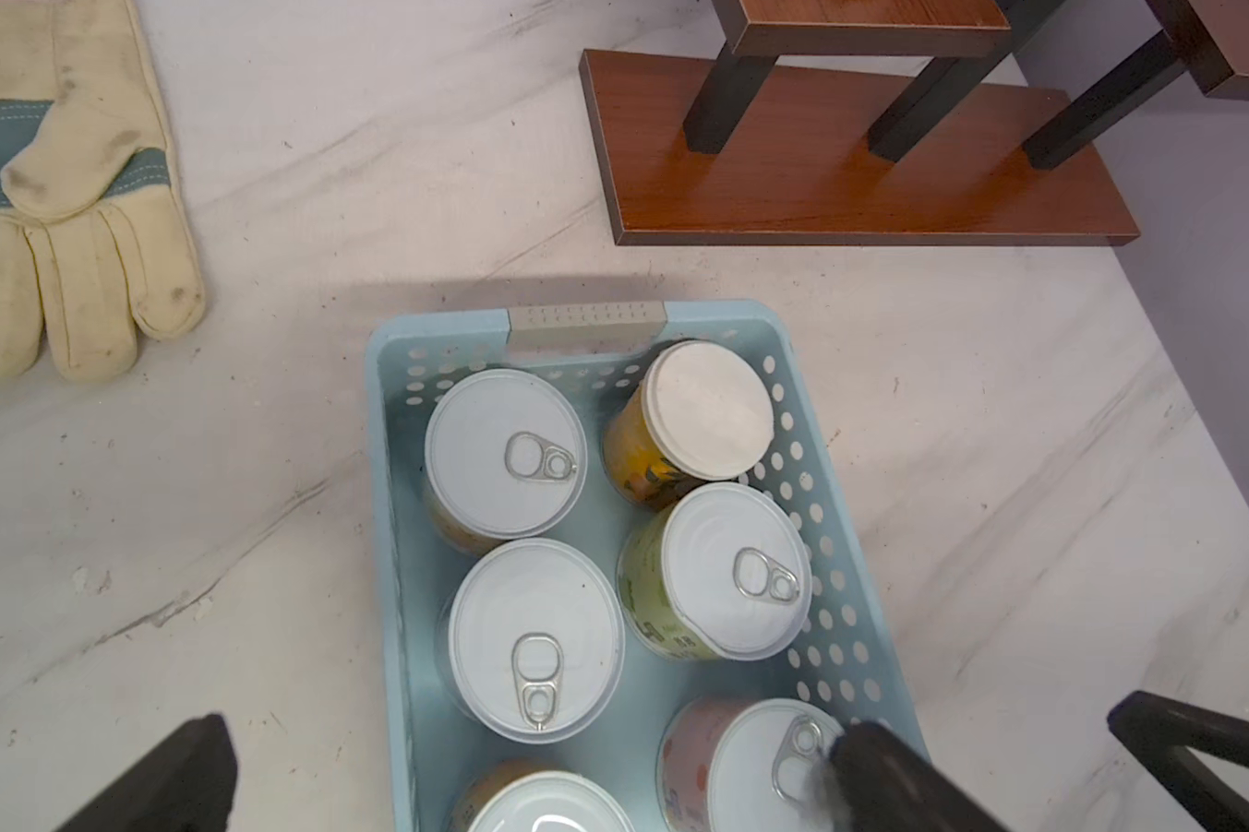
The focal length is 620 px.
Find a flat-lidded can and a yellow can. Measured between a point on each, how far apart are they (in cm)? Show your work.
Flat-lidded can: at (508, 460), depth ≈ 28.3 cm
Yellow can: at (692, 429), depth ≈ 29.3 cm
Gap in the image plane ≈ 8.7 cm
Depth gap = 29.3 - 28.3 = 1.0 cm
Distance = sqrt(gap in the image plane^2 + depth gap^2) = sqrt(8.7^2 + 1.0^2) = 8.8 cm
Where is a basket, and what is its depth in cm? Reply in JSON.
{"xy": [587, 349], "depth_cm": 31.1}
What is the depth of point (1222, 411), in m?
0.499
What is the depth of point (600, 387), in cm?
35.5
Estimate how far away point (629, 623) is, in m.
0.328
